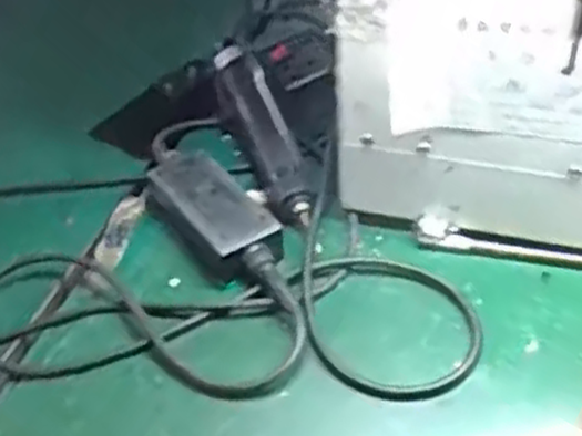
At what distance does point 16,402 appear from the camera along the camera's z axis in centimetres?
56.0

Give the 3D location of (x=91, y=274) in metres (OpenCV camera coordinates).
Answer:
(-0.141, 0.041, 0.631)

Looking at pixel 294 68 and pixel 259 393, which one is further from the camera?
pixel 294 68

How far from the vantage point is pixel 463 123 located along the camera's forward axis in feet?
1.817

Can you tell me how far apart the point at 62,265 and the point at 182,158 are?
12.1cm

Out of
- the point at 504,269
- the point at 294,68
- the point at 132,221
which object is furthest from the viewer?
the point at 294,68

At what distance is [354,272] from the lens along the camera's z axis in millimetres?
616

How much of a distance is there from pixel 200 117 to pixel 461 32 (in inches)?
10.65

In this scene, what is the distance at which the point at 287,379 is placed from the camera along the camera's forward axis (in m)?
0.553

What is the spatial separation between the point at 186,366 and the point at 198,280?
84mm

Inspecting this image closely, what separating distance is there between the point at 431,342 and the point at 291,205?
0.150 metres

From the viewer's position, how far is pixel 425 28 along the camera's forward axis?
52.2cm

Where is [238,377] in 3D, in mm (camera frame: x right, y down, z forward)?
(-33, 100, 553)

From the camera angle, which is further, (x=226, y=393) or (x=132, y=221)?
(x=132, y=221)

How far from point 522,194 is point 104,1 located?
3.011 ft

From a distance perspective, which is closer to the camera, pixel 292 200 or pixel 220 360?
pixel 220 360

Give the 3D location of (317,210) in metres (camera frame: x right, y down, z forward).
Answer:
(0.019, -0.005, 0.643)

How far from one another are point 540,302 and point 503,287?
26 mm

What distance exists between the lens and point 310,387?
550 millimetres

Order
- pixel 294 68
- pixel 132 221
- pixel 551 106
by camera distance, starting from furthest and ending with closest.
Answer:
pixel 294 68, pixel 132 221, pixel 551 106

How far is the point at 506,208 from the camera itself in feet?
2.010

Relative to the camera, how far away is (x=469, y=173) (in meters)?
0.600

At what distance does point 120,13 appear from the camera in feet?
4.504
